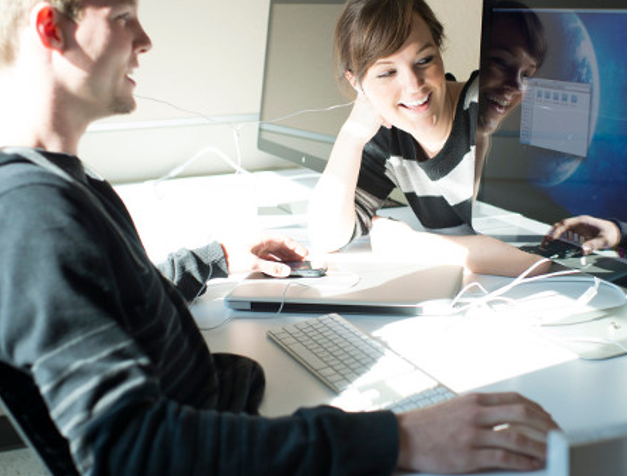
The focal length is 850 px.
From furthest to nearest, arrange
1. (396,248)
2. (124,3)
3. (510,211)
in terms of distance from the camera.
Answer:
(396,248)
(510,211)
(124,3)

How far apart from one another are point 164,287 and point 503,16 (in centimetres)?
67

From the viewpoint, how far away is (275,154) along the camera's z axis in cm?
221

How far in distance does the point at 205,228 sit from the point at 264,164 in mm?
684

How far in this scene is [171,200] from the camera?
2.09 m

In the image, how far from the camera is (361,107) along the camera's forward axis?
1797mm

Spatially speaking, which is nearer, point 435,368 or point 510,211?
point 435,368

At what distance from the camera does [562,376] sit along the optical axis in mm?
1118

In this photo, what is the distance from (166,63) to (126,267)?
145cm

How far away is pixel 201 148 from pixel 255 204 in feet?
1.35

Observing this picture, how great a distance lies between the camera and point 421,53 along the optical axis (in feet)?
5.59

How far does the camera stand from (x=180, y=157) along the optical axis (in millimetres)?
2384

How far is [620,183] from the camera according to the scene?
113cm

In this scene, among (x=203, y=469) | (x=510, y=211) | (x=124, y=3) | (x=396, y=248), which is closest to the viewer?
(x=203, y=469)

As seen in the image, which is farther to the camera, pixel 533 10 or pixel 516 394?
pixel 533 10

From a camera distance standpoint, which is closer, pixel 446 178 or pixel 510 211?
pixel 510 211

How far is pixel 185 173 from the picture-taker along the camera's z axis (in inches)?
95.0

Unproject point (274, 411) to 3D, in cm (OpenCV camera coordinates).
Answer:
(-5, 22, 107)

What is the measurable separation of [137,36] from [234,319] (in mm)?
488

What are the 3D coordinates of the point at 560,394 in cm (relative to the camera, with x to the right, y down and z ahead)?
(31, 20, 107)

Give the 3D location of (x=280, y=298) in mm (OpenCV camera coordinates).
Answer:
(-55, 99, 1397)

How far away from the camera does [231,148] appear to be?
243cm

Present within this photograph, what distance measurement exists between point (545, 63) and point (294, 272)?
0.57m
